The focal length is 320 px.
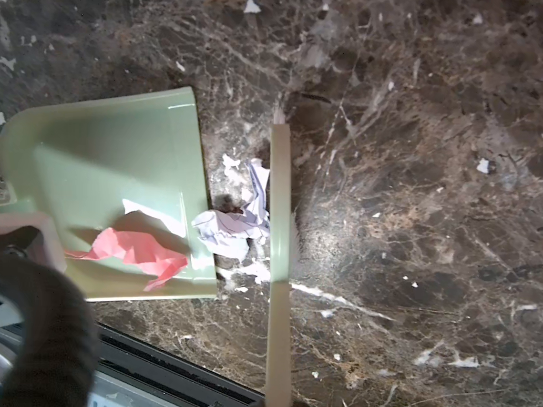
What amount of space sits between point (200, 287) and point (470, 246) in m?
0.188

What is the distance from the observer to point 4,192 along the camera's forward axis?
25.4 centimetres

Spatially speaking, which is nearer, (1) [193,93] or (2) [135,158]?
(1) [193,93]

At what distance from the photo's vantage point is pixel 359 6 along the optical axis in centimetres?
17.1

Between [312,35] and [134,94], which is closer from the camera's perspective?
[312,35]

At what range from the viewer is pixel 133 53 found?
20.0 centimetres

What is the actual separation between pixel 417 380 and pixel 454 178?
5.84 inches

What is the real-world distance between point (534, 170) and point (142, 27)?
230 mm

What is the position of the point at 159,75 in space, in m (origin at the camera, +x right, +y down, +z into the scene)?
(-0.067, -0.070, 0.202)

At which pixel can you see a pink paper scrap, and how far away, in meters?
(137, 251), 0.227 meters

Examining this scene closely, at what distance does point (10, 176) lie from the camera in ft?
0.662

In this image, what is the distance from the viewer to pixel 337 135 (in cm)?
19.1

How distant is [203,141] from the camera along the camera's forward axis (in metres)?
0.209

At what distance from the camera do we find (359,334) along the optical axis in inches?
9.10

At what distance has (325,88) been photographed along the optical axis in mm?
185

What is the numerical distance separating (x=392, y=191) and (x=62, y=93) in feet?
0.716

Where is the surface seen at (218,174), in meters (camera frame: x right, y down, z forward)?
(-0.035, -0.016, 0.214)

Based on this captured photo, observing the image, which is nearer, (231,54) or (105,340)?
(231,54)

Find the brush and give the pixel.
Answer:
(278,238)
